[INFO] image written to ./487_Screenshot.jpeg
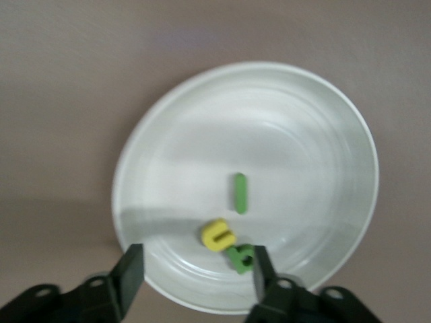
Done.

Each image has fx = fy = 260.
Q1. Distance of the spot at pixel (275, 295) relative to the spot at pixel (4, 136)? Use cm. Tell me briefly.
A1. Straight line: 19.4 cm.

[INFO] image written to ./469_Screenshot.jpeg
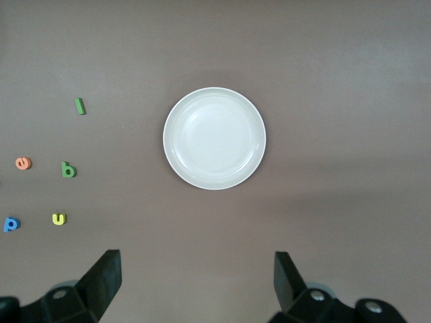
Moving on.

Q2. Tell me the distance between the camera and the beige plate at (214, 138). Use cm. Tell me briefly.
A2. Depth: 52.0 cm.

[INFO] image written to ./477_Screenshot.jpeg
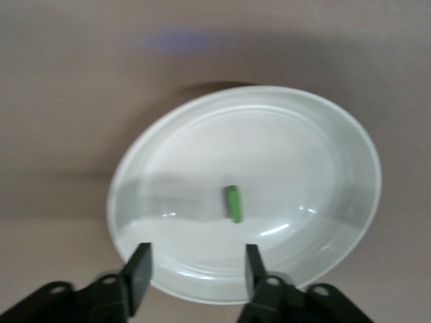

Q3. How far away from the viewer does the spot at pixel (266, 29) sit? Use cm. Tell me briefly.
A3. 15.5 cm or so.

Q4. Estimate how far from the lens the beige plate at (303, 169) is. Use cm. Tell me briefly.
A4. Looks like 19.9 cm.

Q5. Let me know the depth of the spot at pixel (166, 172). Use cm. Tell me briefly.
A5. Somewhere near 18.4 cm.

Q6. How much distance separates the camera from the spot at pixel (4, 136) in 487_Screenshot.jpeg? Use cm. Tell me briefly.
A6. It's roughly 17.4 cm from the lens.

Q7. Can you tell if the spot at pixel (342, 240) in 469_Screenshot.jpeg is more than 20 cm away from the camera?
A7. yes

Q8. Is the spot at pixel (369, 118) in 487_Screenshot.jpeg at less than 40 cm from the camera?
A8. yes

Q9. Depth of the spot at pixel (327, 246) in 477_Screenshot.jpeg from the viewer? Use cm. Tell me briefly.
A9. Its depth is about 23.0 cm.

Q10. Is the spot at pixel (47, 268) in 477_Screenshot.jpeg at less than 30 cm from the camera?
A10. yes

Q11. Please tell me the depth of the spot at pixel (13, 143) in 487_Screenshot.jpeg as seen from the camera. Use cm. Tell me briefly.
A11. Maybe 17.6 cm.

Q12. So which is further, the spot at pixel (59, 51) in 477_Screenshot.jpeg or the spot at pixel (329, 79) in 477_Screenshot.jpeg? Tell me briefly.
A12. The spot at pixel (329, 79) in 477_Screenshot.jpeg is deeper.

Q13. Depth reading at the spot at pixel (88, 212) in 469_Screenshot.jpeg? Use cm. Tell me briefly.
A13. 55.5 cm or so.

